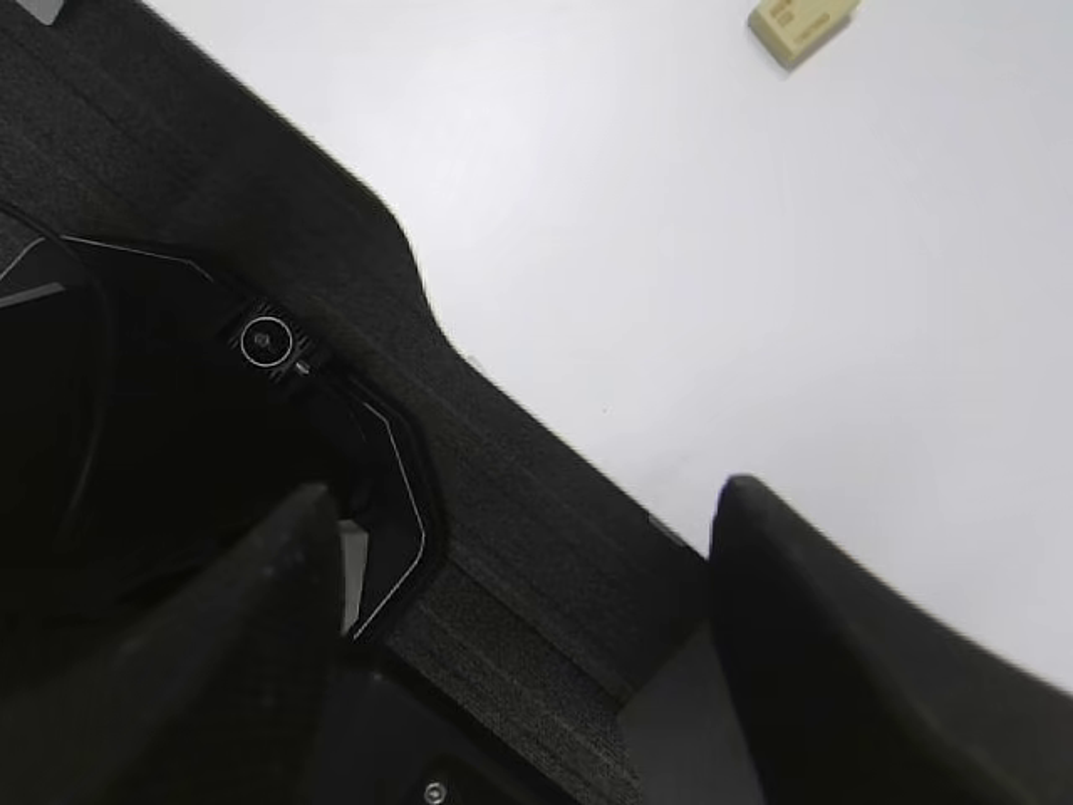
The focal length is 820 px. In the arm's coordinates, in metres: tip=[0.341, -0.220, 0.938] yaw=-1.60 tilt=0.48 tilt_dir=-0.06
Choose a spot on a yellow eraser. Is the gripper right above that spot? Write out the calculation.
Yellow eraser: pixel (788, 25)
Where the gripper would land: (509, 428)
Gap right in the image: about 0.091 m
Gap up in the image: about 0.147 m
Image right, in the arm's axes = (cos(yaw), sin(yaw)) = (cos(-1.60), sin(-1.60)) = (-0.029, -1.000)
Image up, in the arm's axes = (-sin(yaw), cos(yaw)) = (1.000, -0.029)
Move = gap right * image right + gap up * image up = 0.091 * (-0.029, -1.000) + 0.147 * (1.000, -0.029) = (0.144, -0.095) m
New position = tip + move = (0.341, -0.220) + (0.144, -0.095) = (0.485, -0.315) m
Distance to move = sqrt(0.144^2 + (-0.095)^2) = 0.173 m
Lined up (within 0.02 m)? 0.173 >= 0.02, so no
